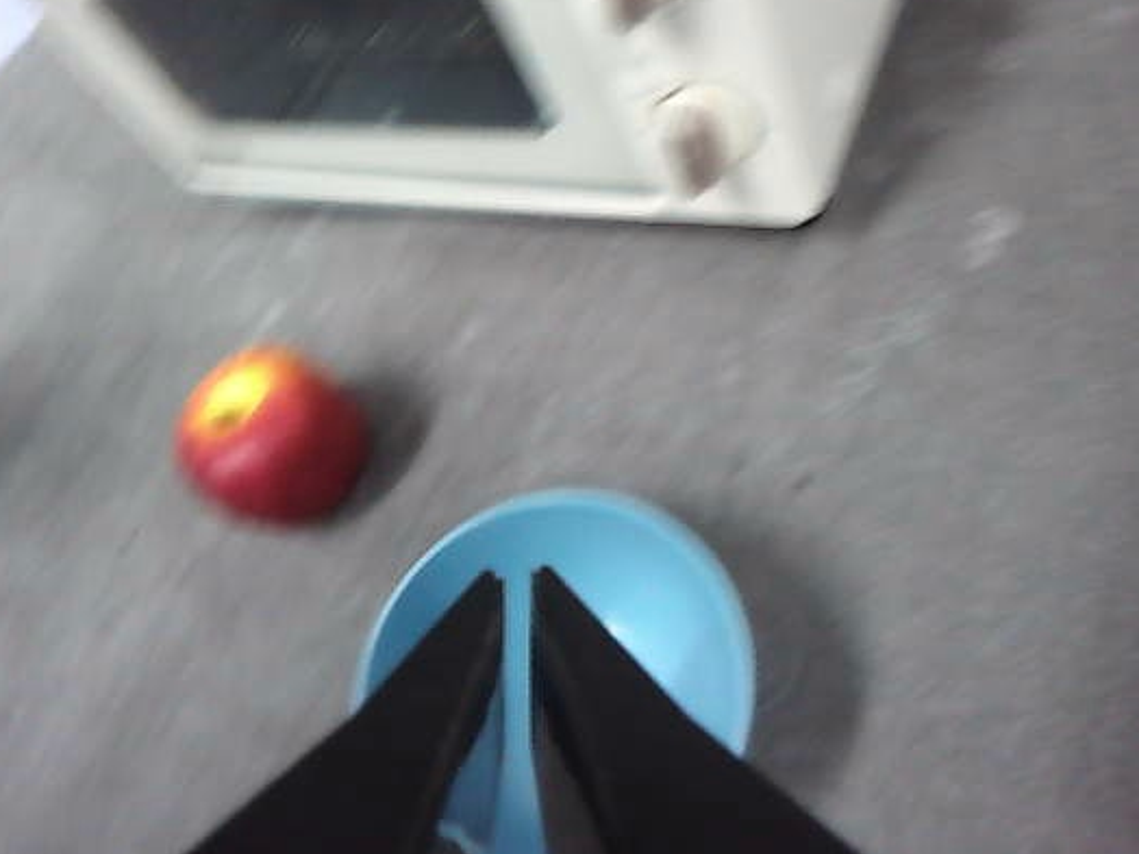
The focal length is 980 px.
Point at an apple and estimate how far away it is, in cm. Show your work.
Pixel: (270, 433)
Edge pixels: (199, 385), (346, 495)
Size in the image = sqrt((346 - 199)**2 + (495 - 385)**2) = 184 px
Real size ~ 7.4 cm
Depth = focal length * real size / size in the image = 980 * 7.4 / 184 = 39.4 cm
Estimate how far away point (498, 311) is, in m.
0.451
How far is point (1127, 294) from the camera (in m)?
0.340
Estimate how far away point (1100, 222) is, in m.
0.360
